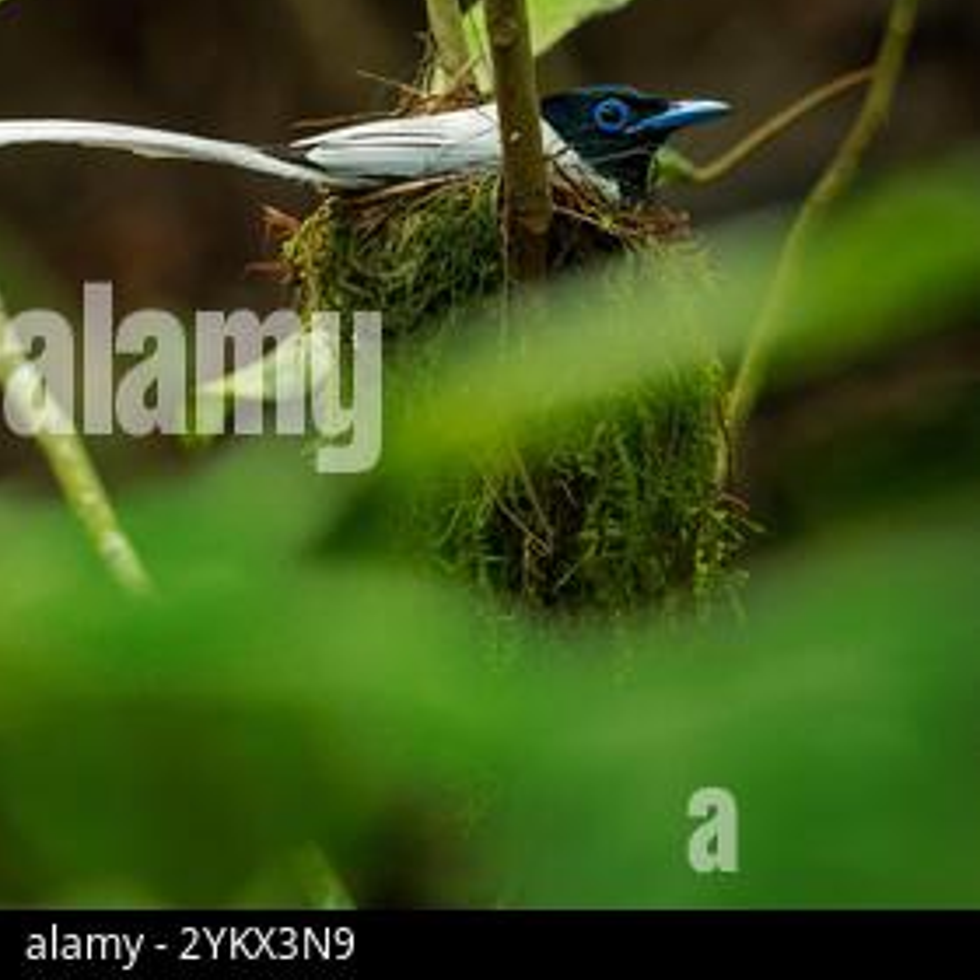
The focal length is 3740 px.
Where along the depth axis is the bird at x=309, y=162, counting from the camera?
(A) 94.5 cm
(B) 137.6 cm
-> A
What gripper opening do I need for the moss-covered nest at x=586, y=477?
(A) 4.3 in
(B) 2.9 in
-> A
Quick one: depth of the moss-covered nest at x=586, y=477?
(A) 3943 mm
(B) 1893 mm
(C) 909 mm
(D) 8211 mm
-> C
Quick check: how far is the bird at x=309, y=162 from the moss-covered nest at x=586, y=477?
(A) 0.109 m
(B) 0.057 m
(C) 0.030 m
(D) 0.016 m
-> A
